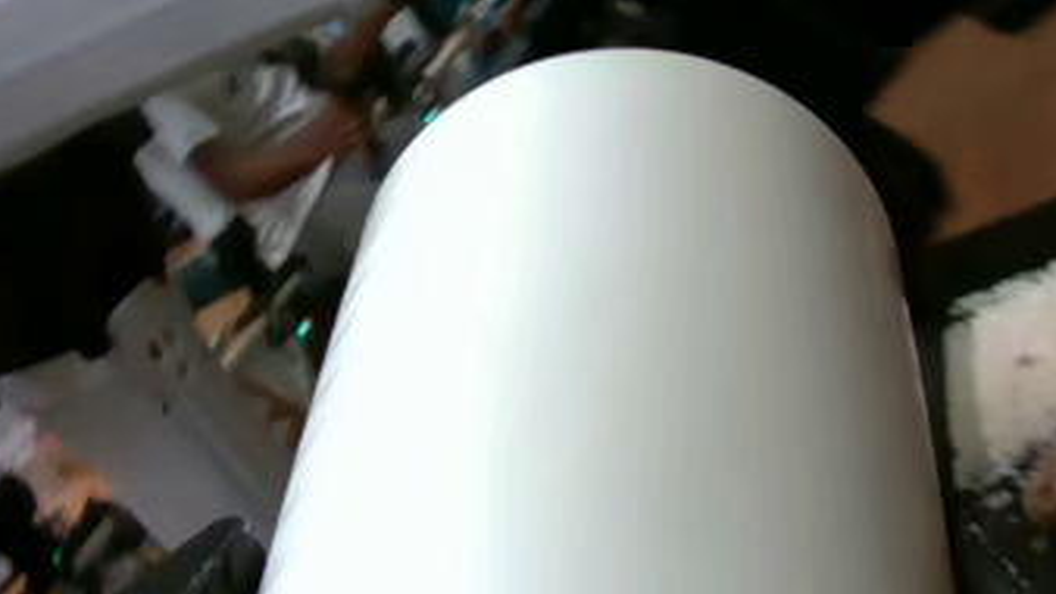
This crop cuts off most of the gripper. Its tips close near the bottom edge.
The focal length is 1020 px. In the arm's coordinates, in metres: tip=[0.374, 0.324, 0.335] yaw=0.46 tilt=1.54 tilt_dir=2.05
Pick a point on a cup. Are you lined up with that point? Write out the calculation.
Cup: pixel (629, 367)
Going straight down, the gripper lands at: (600, 577)
Error right in the image ~ 0.015 m
Error up in the image ~ -0.002 m
Image right, in the arm's axes = (cos(yaw), sin(yaw)) = (cos(0.46), sin(0.46)) = (0.896, 0.444)
Image up, in the arm's axes = (-sin(yaw), cos(yaw)) = (-0.444, 0.896)
Move = error right * image right + error up * image up = 0.015 * (0.896, 0.444) + (-0.002) * (-0.444, 0.896) = (0.014, 0.005) m
Goal = tip + move = (0.374, 0.324) + (0.014, 0.005) = (0.388, 0.329) m
Length of the move = sqrt(0.014**2 + 0.005**2) = 0.015 m
Lined up (within 0.02 m)? 0.015 < 0.02, so yes
